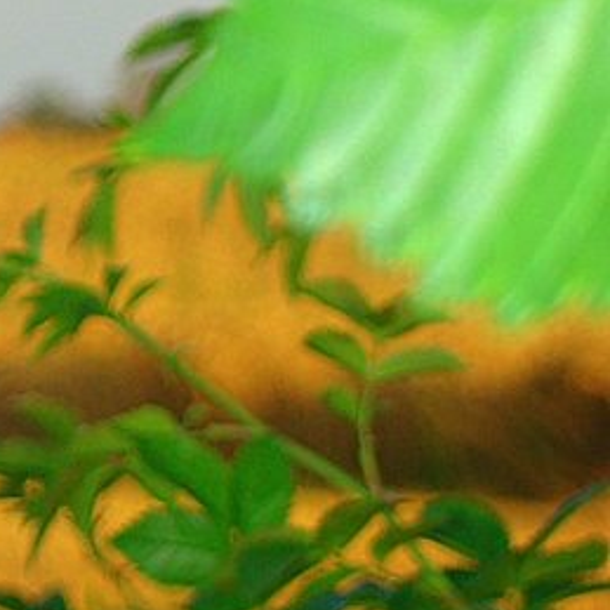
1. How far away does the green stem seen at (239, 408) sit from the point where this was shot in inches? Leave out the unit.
43.7
